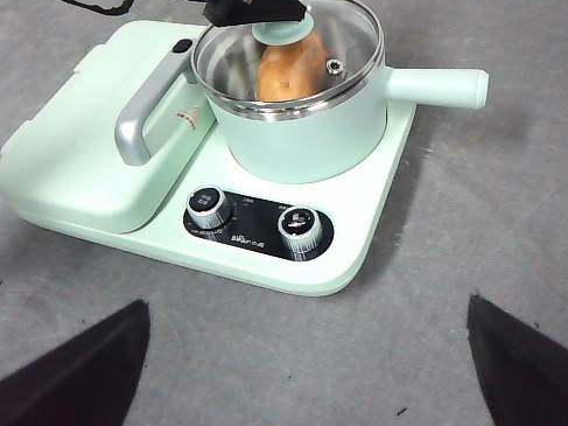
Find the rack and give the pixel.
No rack in view, so I can't say.
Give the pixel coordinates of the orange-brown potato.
(289,70)
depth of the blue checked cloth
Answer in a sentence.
I can't spot any blue checked cloth.
